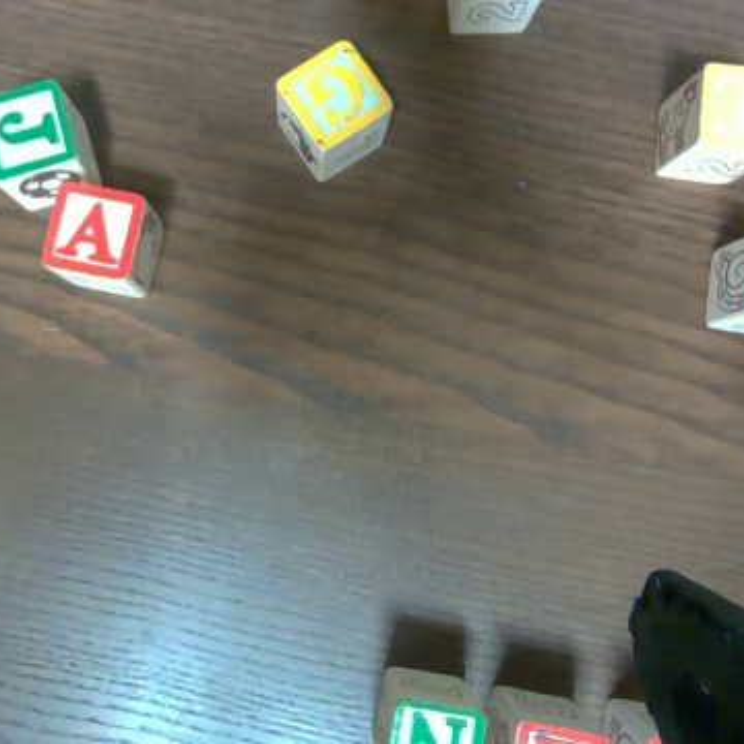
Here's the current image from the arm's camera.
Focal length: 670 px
(1) Does aligning the hand with the yellow cube @ [333, 108] involve moving right? Answer yes or no.
Solution: yes
(2) From what the wrist cam shows, up or down to be dead-on the yellow cube @ [333, 108]?
Solution: up
(3) The yellow cube @ [333, 108]: still ahead of the fingertips after they advance 400 millimeters in the direction they face? Answer yes or no.
Solution: no
